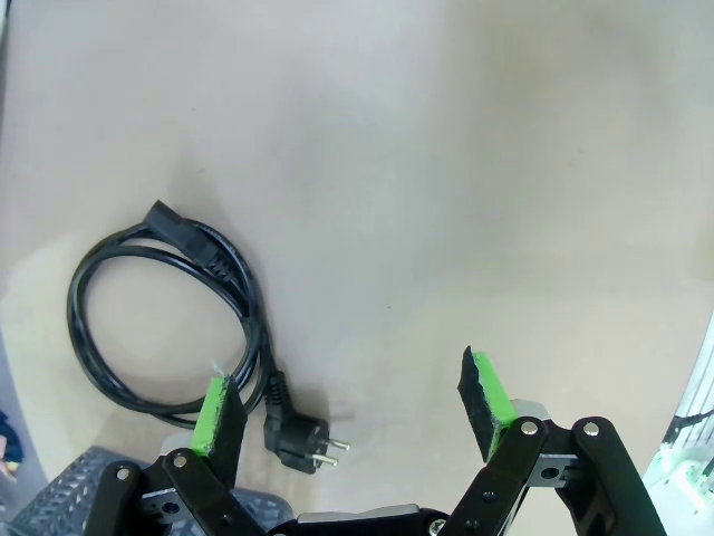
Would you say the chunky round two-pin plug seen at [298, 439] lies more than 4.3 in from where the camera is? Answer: Yes.
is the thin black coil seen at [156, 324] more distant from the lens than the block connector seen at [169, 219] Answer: Yes.
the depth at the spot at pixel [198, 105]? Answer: 8.3 in.
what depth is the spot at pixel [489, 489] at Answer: 3.0 in.
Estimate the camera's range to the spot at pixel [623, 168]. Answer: 8.0 in.
